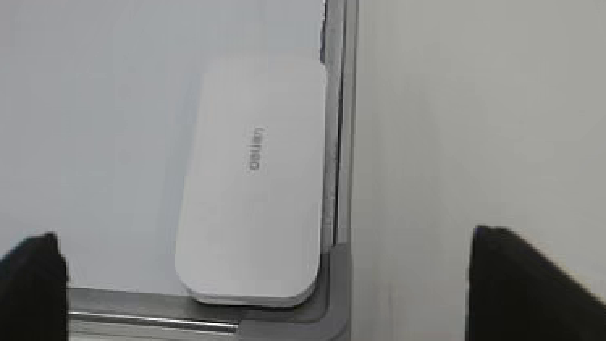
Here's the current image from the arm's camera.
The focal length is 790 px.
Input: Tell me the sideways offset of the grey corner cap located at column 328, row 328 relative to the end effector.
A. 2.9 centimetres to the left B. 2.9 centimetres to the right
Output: B
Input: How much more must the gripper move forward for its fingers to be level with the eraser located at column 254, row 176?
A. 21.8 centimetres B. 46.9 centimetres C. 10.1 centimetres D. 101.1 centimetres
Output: A
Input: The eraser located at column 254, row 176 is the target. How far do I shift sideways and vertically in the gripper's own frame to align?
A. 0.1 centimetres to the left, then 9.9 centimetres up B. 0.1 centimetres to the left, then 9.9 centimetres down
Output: B
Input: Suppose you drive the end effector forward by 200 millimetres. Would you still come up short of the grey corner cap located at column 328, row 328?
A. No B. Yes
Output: A
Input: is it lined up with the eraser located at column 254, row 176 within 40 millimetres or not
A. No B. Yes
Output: A
